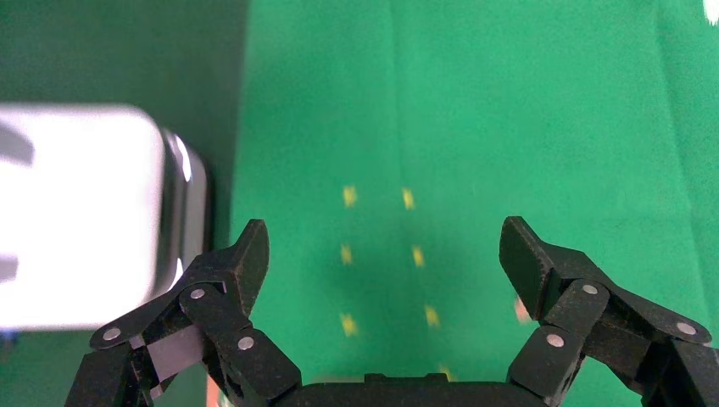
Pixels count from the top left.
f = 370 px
Query: What's the range from the camera to the point at column 321, row 262?
1: 0.260 metres
2: 0.384 metres
3: 0.176 metres
Result: 2: 0.384 metres
Query: I need the actual distance from the point at column 525, row 201 to the point at column 579, row 191, not the on-screen one.
1: 0.141 metres
2: 0.039 metres
3: 0.092 metres
4: 0.059 metres
Result: 4: 0.059 metres
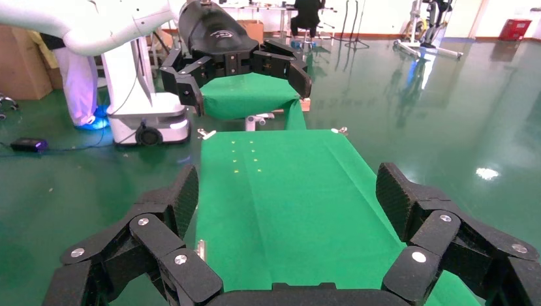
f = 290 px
Query: What's the range from the camera to the point at column 83, row 118?
1: 0.522 metres
2: 2.054 metres
3: 1.036 metres
Result: 2: 2.054 metres
Query: I need the actual distance from the point at column 168, row 177 to the point at column 502, row 195, not the on-screen one.
1: 3.016 metres
2: 1.306 metres
3: 1.985 metres
4: 4.584 metres
Result: 3: 1.985 metres
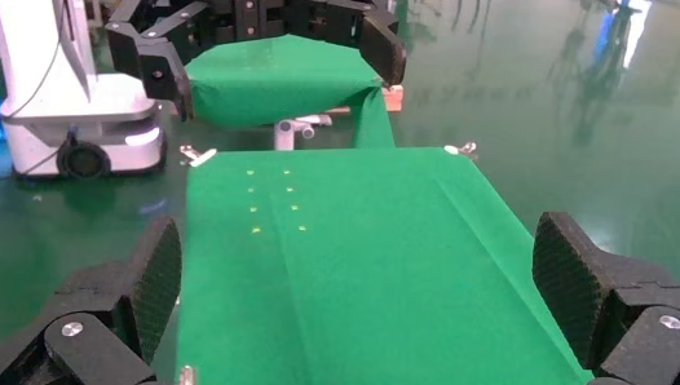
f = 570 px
Query: What's the range from the camera to the point at column 379, row 193?
1: 1.013 metres
2: 1.535 metres
Result: 1: 1.013 metres
Query: I need the actual distance from the point at column 672, row 195 to the point at column 590, row 119, not the on-screen one.
1: 0.620 metres
2: 0.959 metres
3: 0.401 metres
Result: 1: 0.620 metres
